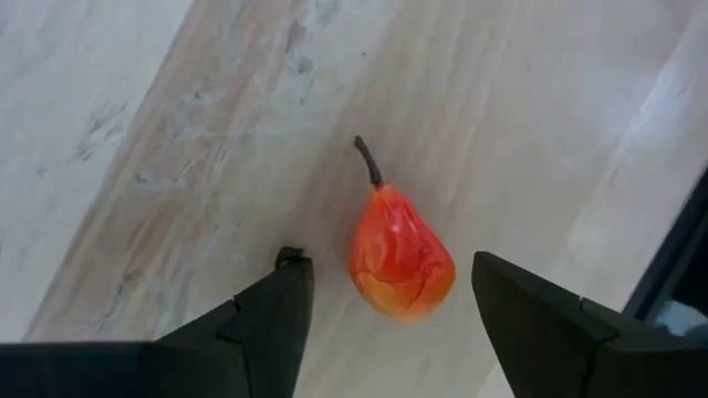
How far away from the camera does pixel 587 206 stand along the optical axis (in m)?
0.122

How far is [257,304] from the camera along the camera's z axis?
7.2 centimetres

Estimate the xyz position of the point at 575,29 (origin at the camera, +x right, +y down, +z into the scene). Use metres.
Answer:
(0.067, -0.053, 0.108)

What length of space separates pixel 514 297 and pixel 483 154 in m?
0.046

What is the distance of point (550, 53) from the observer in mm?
108

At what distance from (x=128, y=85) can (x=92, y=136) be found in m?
0.015

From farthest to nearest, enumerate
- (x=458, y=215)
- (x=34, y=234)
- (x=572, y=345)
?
(x=458, y=215)
(x=34, y=234)
(x=572, y=345)

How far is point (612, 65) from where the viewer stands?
0.114 meters

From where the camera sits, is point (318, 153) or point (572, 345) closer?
point (572, 345)

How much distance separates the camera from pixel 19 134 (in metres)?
0.080

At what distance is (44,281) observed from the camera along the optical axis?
0.286 ft

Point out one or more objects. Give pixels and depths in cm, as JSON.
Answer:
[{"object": "red pear", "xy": [401, 252], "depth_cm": 8.5}]

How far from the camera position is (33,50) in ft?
0.256

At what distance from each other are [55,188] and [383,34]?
0.293ft

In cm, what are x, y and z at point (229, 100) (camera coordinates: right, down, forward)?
(-3.2, -2.6, 8.9)

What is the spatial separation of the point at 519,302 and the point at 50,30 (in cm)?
12.0

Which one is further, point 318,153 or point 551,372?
point 318,153

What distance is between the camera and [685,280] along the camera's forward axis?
0.460ft
